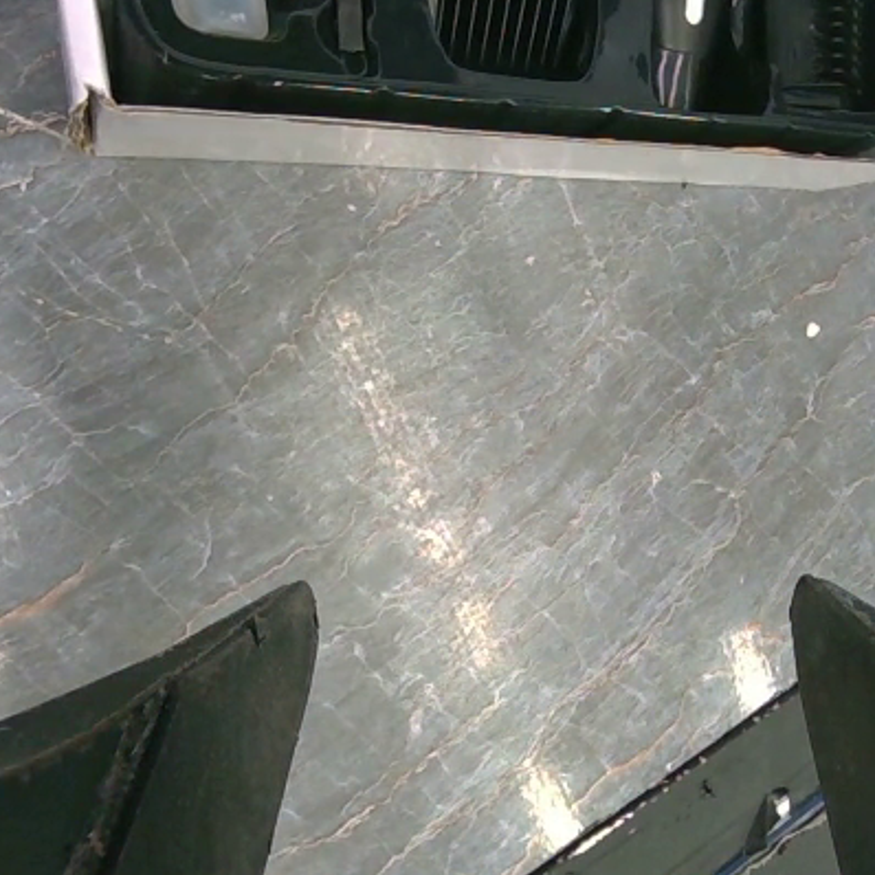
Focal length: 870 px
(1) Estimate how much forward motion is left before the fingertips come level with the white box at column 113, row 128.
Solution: 11.6 cm.
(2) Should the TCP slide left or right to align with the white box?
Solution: Left.
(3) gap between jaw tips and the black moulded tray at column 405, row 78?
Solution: 13.9 cm.
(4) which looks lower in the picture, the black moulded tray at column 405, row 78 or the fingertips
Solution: The fingertips.
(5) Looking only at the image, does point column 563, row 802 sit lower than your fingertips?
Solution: Yes.
